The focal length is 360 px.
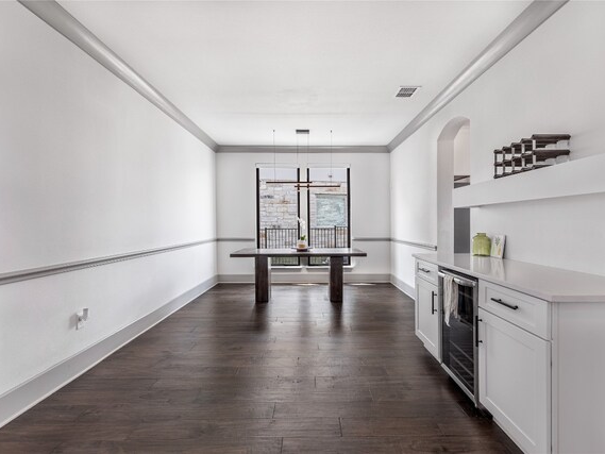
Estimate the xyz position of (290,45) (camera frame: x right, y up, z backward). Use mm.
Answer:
(-101, 1564, -3128)

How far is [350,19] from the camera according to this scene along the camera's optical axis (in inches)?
109

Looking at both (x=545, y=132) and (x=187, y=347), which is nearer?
(x=545, y=132)

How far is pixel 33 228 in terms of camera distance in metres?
2.39

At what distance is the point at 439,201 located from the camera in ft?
15.5

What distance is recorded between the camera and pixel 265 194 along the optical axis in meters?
7.43

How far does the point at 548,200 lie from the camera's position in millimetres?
2513

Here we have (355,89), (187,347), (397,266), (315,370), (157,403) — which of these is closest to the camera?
(157,403)

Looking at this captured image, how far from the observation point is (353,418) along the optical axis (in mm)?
2240

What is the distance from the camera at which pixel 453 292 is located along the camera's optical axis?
2.58 m

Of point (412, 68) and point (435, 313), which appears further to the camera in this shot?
point (412, 68)

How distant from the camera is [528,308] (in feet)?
5.79

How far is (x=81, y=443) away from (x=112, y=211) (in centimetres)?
196

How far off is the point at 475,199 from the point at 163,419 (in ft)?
9.82

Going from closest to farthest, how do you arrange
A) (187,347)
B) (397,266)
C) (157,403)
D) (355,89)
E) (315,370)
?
(157,403)
(315,370)
(187,347)
(355,89)
(397,266)

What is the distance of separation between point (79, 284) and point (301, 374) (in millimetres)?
1889

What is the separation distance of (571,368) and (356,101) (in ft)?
12.2

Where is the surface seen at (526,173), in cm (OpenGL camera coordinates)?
(150, 36, -245)

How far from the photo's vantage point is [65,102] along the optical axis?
8.89 ft

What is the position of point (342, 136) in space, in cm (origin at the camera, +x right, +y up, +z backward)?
(71, 159, -642)

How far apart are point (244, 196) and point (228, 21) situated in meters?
4.64

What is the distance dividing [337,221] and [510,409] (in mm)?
5720

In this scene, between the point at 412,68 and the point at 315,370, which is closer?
the point at 315,370
